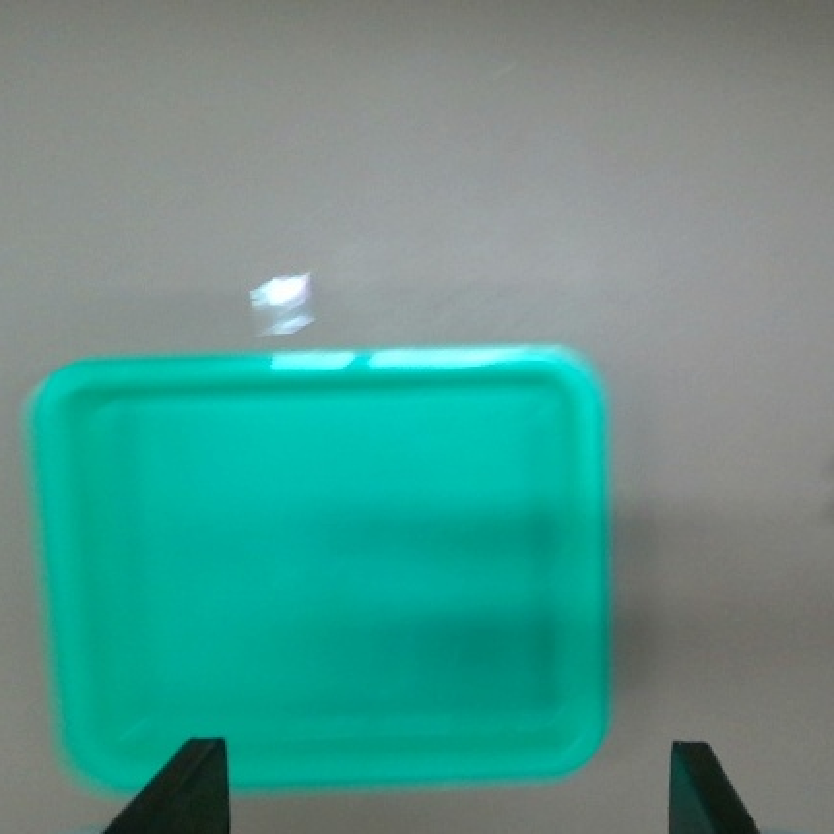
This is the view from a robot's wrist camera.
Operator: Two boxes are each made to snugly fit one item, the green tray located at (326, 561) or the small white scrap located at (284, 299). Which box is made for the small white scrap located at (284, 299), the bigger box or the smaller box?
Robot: the smaller box
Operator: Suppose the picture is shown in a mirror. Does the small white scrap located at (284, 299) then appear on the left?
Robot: no
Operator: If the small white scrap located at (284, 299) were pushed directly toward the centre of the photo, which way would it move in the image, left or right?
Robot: right
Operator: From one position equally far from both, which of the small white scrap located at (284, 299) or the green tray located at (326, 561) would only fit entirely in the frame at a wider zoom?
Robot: the green tray
